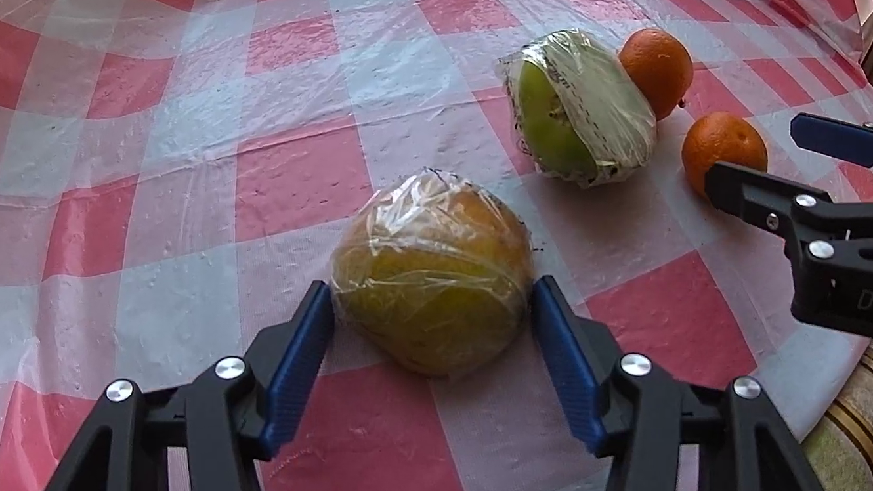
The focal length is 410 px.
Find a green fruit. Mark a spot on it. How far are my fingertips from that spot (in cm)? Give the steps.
Where the fingertips would meet: pixel (432, 294), depth ≈ 13.1 cm
Green fruit: pixel (551, 137), depth ≈ 13.3 cm
Ahead = object depth - fingertip depth = 13.3 - 13.1 = 0.2 cm
Right of the fingertips ≈ 4.0 cm
Down from the fingertips ≈ -5.2 cm
Straight-line distance = √(ahead² + right² + down²) = √(0.2² + 4.0² + (-5.2)²) = 6.6 cm
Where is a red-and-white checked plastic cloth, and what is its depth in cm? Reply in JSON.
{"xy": [164, 83], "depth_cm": 20.9}
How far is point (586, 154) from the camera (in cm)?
12.7
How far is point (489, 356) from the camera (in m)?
0.11
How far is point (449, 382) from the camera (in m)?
0.11
